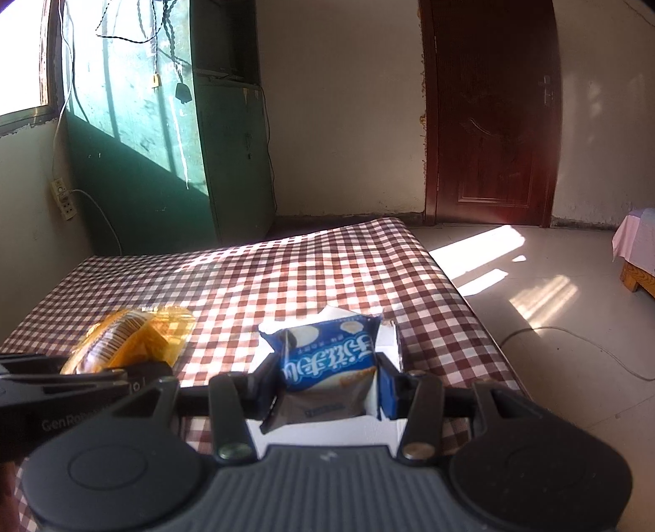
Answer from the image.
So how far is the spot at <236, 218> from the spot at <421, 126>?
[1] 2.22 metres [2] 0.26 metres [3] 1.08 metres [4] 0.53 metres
3
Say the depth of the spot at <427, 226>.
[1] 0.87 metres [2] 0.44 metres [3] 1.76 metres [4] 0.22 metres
3
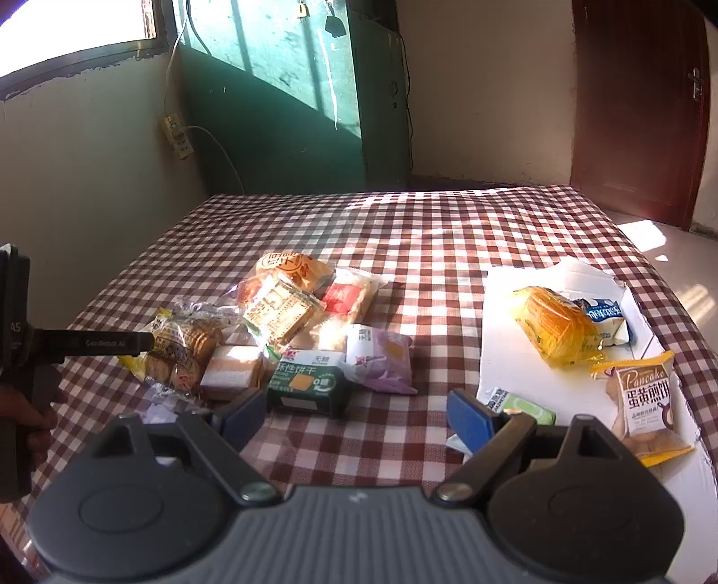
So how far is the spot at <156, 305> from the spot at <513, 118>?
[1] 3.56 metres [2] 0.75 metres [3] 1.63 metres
3
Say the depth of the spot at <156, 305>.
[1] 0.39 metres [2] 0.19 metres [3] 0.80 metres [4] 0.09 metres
1
